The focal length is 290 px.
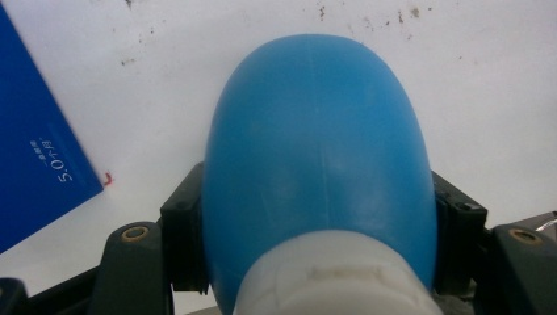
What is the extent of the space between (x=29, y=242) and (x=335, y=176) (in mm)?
303

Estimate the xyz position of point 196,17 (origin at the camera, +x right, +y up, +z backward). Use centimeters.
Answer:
(-5.7, 9.7, -19.6)

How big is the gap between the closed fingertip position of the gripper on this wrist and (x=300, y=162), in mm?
47

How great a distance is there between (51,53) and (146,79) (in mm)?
69

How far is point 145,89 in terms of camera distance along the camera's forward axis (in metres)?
0.21

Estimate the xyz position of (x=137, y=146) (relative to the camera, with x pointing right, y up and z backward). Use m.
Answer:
(-0.111, 0.009, -0.223)

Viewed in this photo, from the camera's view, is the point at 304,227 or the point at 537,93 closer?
the point at 304,227

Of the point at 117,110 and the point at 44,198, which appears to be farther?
the point at 117,110

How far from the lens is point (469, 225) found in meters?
0.07

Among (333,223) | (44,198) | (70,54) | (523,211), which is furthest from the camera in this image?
(523,211)

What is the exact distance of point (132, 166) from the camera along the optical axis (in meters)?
0.23

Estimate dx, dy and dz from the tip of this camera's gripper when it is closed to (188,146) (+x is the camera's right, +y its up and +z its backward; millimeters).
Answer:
(-80, 16, -109)

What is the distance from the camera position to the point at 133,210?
0.783 feet

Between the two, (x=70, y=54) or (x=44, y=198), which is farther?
(x=70, y=54)

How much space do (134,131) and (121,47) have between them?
0.06 m

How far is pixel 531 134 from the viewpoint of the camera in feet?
0.71

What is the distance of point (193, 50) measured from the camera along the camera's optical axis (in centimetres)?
20.2

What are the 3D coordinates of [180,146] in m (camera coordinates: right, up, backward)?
(-0.077, 0.009, -0.222)

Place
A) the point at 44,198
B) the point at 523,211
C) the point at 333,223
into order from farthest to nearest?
the point at 523,211, the point at 44,198, the point at 333,223

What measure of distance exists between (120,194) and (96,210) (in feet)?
0.09

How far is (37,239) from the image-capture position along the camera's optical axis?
0.813 ft

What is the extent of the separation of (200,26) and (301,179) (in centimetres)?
17.4

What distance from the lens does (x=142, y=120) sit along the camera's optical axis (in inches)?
8.54

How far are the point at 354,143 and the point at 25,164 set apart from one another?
206 mm

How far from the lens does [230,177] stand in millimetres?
71

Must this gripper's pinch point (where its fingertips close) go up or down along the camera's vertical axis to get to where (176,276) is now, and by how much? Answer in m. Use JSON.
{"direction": "down", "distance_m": 0.024}

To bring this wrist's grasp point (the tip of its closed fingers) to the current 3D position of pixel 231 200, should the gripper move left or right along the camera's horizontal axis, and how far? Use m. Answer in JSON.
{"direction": "left", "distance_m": 0.021}
